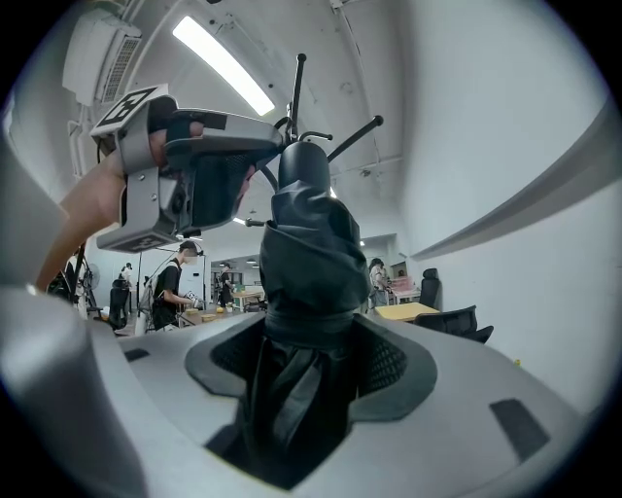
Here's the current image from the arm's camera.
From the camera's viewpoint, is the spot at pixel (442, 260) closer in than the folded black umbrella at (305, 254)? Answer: No.
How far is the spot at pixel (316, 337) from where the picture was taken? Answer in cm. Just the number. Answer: 8.4
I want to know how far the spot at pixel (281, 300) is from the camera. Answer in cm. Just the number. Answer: 8.9
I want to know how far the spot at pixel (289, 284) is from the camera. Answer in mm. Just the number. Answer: 88
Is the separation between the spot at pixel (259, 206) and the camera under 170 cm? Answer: No.
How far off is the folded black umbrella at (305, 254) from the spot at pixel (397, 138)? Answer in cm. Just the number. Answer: 266.6
